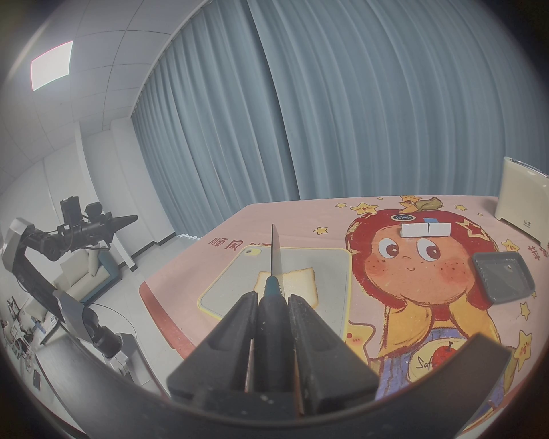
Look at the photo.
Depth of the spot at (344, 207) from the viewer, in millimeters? Around 443 millimeters.
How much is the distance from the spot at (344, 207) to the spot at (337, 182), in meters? Just about 0.618 meters.
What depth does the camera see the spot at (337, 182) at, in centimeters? It's 97.7 centimeters away.
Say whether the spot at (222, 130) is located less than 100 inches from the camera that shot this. yep
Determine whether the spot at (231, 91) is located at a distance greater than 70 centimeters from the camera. yep
